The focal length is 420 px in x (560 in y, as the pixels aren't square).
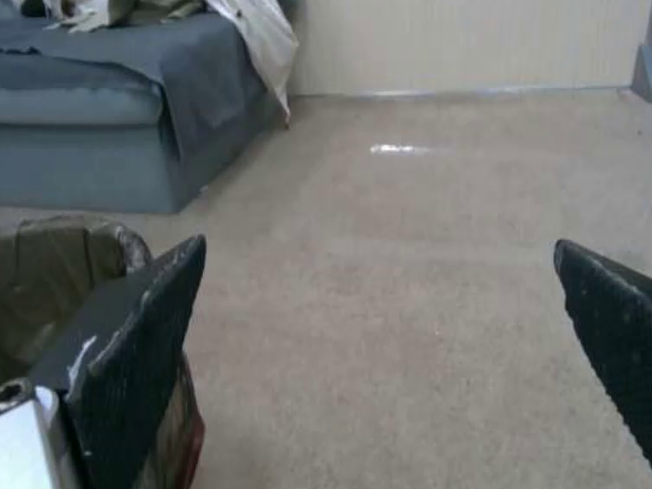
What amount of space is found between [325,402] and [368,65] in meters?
1.108

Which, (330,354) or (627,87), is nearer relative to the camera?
(330,354)

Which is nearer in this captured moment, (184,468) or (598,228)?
(184,468)

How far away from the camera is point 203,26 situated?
1.007m

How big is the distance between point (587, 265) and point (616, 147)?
1.128 m

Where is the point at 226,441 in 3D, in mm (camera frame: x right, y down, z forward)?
(-119, 178, 505)

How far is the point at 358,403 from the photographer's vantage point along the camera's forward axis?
0.528 metres

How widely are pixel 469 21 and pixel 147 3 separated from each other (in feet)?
3.096

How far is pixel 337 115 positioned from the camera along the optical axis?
4.469ft

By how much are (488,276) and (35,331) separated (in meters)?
0.620

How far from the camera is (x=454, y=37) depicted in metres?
1.357

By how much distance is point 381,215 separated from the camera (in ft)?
2.878

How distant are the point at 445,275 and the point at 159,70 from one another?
1.987 feet

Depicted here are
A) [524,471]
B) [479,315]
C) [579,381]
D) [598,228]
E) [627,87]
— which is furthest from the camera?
[627,87]

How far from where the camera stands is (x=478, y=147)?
108.2 cm

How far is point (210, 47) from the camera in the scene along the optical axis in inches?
38.21

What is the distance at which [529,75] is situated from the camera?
4.429 ft

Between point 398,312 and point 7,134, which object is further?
point 7,134

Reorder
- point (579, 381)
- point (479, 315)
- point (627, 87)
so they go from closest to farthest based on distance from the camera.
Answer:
1. point (579, 381)
2. point (479, 315)
3. point (627, 87)

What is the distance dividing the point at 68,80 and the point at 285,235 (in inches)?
19.77

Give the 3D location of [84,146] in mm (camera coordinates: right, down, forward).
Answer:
(-532, -162, 935)

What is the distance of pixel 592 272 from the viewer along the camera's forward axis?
0.348ft

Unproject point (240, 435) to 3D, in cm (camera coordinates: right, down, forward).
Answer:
(-10.3, 17.4, 50.8)
